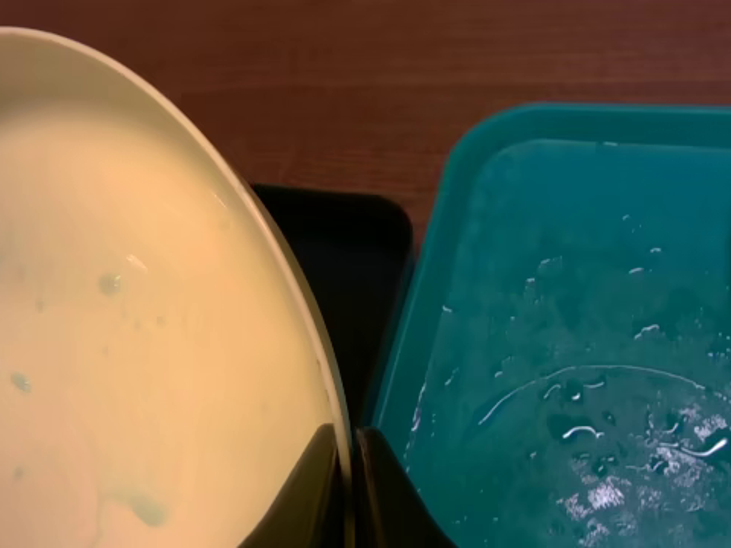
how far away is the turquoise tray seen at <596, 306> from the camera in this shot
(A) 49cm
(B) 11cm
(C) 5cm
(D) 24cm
D

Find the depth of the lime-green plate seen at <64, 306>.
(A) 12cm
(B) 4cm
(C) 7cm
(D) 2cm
A

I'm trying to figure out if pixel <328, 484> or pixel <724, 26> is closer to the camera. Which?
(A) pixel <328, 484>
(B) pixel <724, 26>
A

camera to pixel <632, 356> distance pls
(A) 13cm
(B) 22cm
B

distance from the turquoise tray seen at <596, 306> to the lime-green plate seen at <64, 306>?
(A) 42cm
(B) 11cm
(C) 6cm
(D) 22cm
D

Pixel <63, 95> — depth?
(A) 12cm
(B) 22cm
A

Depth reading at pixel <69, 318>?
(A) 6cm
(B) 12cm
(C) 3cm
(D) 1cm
B

